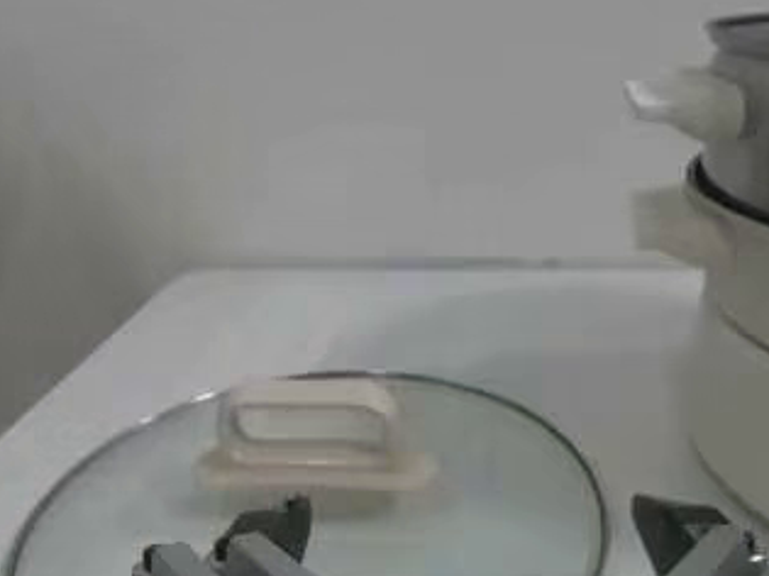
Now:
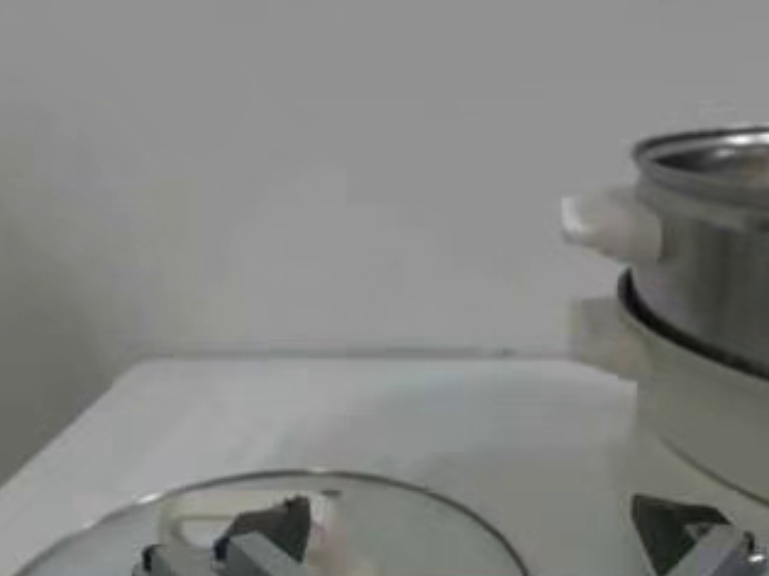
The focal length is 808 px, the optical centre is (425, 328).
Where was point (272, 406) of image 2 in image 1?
[317, 313]
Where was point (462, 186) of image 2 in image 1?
[510, 87]
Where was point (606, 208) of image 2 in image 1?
[680, 87]
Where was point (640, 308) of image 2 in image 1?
[714, 191]
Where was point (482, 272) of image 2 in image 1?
[529, 177]
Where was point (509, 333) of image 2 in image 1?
[556, 241]
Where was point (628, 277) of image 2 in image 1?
[698, 163]
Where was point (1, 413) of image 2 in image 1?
[46, 325]
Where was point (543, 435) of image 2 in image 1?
[595, 339]
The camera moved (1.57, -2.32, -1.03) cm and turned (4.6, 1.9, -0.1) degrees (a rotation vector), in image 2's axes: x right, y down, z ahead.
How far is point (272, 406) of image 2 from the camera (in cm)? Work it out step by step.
In image 1: (317, 313)
Lens distortion: small
Corrected for the turn = (317, 313) rotated by (-4.6, -1.9, 0.1) degrees = (289, 378)
Parallax in y = 378 - 406 = -28 px
Pixels from centre = 378 - 328 = 50 px
Depth = (focal length * move down - pixels from centre * move ahead) / parallax = (808 * (-2.32) - 50 * (-1.03)) / (-28) = (-1874.56 - (-51.5)) / (-28) = -1823.06 / (-28) = 65.1 cm
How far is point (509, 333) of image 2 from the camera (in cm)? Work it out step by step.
In image 1: (556, 241)
Lens distortion: small
Corrected for the turn = (556, 241) rotated by (-4.6, -1.9, 0.1) degrees = (528, 307)
Parallax in y = 307 - 333 = -26 px
Pixels from centre = 307 - 328 = -21 px
Depth = (focal length * move down - pixels from centre * move ahead) / parallax = (808 * (-2.32) - (-21) * (-1.03)) / (-26) = (-1874.56 - 21.63) / (-26) = -1896.19 / (-26) = 72.9 cm
